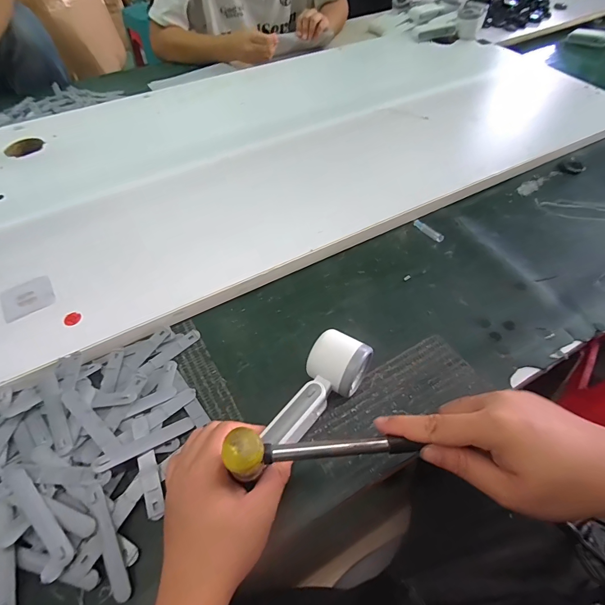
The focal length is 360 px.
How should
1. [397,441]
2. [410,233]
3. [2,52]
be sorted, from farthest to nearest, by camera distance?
[2,52] > [410,233] > [397,441]

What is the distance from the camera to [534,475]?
0.787 ft

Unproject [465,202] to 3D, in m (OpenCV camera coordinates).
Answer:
(0.259, -0.160, 0.561)

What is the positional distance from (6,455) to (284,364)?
27.8 cm

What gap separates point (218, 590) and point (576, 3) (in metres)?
1.486

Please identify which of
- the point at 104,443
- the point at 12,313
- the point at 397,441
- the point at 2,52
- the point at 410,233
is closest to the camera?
the point at 397,441

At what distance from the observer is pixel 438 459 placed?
0.281 metres

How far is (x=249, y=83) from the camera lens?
77.4 centimetres

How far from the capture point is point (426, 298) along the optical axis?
0.469 m

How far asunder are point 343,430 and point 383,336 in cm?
12.6

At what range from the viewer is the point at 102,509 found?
1.040ft

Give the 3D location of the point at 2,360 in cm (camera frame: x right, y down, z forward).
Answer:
(-32.8, 6.3, 39.9)

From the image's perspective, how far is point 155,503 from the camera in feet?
1.087

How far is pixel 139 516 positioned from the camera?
32.6 centimetres

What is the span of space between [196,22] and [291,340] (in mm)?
950

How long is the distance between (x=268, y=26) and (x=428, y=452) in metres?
1.147

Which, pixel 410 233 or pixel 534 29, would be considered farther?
pixel 534 29

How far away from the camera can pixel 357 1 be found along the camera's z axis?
111.1 centimetres

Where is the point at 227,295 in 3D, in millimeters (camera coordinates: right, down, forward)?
(-98, -10, 470)

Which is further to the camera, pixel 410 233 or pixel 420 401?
pixel 410 233

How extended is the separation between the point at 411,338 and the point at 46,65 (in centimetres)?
107.7

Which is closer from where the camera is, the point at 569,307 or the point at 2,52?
the point at 569,307

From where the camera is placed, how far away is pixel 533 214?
1.808 feet
